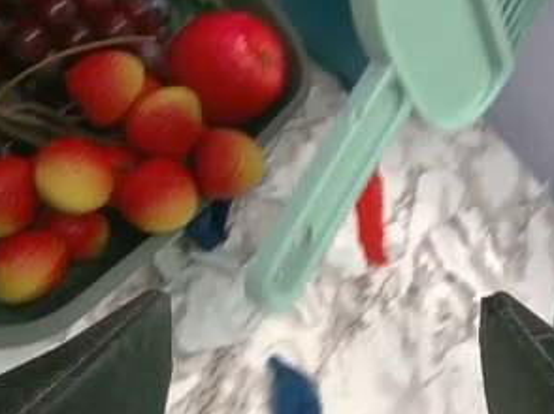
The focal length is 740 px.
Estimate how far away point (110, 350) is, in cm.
10.7
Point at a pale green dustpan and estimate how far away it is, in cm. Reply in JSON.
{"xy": [424, 0], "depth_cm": 22.1}
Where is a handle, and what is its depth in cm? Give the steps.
Position in the image: (338, 174)
Opposite edges: (259, 304), (395, 78)
Size in pixels = √((395 - 259)² + (304 - 78)²) = 264 px
True size ≈ 7.9 cm
Distance = focal length × true size / size in pixels = 740 × 7.9 / 264 = 22.1 cm
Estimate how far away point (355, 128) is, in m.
0.21
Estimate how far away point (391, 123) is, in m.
0.23
